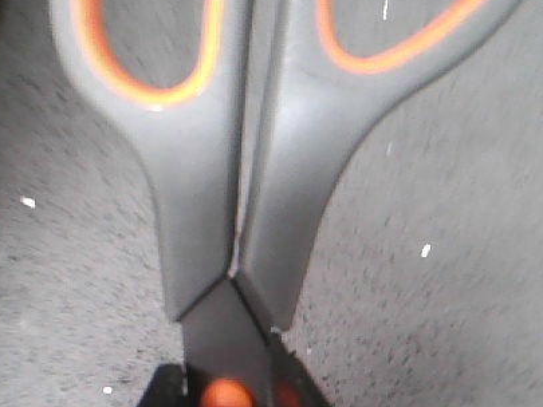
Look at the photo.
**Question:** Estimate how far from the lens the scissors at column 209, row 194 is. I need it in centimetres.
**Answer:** It's about 10.6 centimetres away.

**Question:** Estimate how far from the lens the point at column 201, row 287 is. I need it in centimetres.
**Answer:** It's about 11.2 centimetres away.

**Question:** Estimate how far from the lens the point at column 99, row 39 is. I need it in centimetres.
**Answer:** It's about 10.1 centimetres away.

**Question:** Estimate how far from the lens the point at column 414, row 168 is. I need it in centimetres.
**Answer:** It's about 38.1 centimetres away.

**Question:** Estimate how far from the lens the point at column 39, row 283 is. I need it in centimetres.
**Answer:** It's about 33.4 centimetres away.

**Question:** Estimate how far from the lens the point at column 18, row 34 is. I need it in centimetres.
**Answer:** It's about 36.7 centimetres away.

